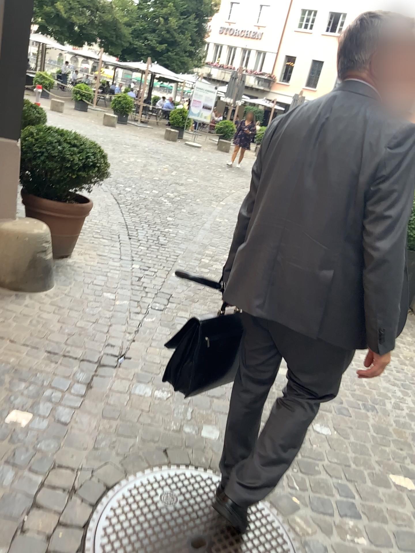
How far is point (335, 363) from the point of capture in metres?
1.44

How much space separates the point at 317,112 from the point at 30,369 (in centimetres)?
175

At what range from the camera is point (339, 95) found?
4.15 feet

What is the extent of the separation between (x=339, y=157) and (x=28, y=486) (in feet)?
4.79

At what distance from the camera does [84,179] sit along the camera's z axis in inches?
139

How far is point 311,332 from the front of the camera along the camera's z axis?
1.29 metres

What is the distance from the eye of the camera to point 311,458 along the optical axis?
2066 mm

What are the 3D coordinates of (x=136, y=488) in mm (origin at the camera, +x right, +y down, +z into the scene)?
(-258, 795, 1681)

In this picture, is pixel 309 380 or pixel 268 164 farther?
pixel 309 380

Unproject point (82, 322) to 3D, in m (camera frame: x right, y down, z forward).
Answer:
(-0.76, 0.32, 2.83)

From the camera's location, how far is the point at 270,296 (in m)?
1.41

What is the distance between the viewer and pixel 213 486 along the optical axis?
5.62 ft

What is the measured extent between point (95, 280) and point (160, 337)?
0.85 metres

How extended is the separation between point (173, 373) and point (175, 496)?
1.49 feet

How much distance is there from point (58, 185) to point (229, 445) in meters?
2.61

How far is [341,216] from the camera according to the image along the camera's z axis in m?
1.21

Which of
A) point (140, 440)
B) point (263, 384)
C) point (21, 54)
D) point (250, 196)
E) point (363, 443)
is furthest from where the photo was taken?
point (21, 54)

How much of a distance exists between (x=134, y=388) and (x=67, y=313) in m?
0.84

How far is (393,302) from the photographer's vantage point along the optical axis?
46.2 inches

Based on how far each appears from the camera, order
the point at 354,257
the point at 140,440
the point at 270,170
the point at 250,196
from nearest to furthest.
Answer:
the point at 354,257 → the point at 270,170 → the point at 250,196 → the point at 140,440

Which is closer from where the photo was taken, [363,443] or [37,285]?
[363,443]

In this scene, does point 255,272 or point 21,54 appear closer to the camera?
point 255,272

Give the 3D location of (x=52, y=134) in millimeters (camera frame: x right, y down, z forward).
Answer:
(-1198, -1057, 3562)
